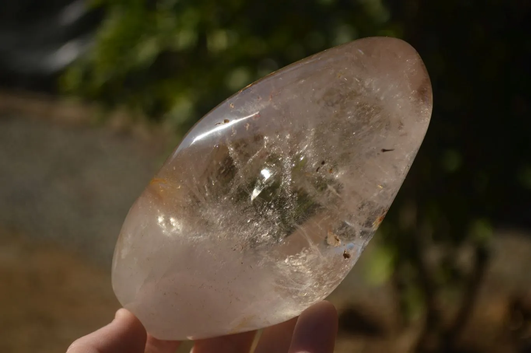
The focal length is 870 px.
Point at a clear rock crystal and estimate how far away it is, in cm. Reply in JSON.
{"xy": [274, 194], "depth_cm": 32.6}
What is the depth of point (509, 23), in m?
0.441
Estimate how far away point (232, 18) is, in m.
0.434
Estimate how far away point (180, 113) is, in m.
0.433
